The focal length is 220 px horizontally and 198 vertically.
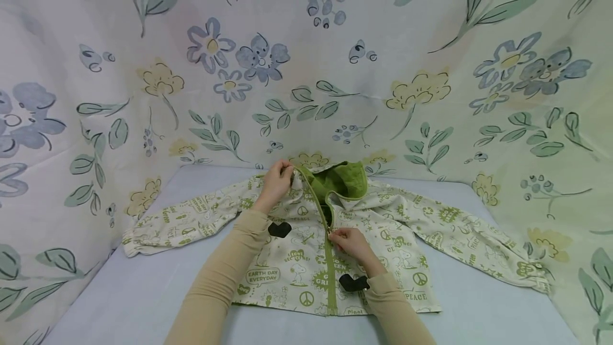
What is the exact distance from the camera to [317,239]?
0.565m

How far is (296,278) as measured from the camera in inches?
19.69

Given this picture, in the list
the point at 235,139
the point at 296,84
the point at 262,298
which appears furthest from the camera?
the point at 235,139

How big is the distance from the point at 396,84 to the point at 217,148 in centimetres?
55.0

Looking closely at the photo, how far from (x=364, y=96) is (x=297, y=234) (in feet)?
1.383

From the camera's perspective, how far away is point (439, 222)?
59.7 cm

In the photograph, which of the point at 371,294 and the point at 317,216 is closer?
the point at 371,294

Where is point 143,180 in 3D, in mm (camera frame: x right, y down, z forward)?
(-442, 23, 606)

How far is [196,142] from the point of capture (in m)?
0.704

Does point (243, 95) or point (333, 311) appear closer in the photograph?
point (333, 311)

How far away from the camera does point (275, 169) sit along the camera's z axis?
19.43 inches

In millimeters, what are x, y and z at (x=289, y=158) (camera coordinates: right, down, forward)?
(-58, -51, 743)

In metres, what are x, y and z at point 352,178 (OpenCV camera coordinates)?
(0.122, 0.018, 0.605)

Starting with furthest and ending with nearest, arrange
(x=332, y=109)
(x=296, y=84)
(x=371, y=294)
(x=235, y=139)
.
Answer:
(x=235, y=139)
(x=332, y=109)
(x=296, y=84)
(x=371, y=294)

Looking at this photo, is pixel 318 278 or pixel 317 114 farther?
pixel 317 114

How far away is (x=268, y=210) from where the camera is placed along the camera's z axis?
1.488 ft

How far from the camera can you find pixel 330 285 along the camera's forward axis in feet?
1.616

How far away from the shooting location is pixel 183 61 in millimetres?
498

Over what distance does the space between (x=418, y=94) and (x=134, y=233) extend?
0.776 metres

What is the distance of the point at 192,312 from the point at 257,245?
0.451ft

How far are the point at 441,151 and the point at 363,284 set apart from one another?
47.4cm

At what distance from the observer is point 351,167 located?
592 millimetres

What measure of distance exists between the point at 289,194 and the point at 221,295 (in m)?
0.283
